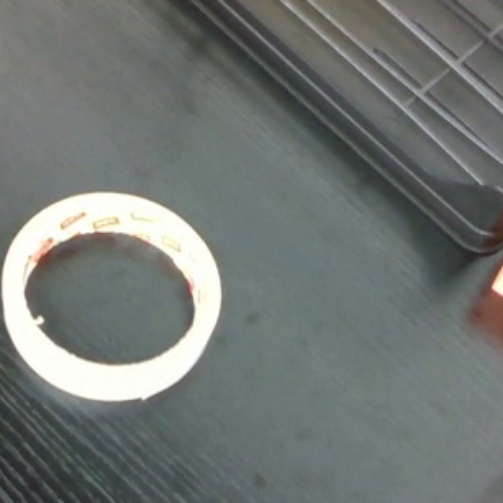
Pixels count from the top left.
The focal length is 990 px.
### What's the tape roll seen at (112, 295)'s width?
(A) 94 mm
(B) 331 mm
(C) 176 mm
A

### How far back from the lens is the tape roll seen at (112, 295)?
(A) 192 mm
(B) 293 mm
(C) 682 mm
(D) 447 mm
D

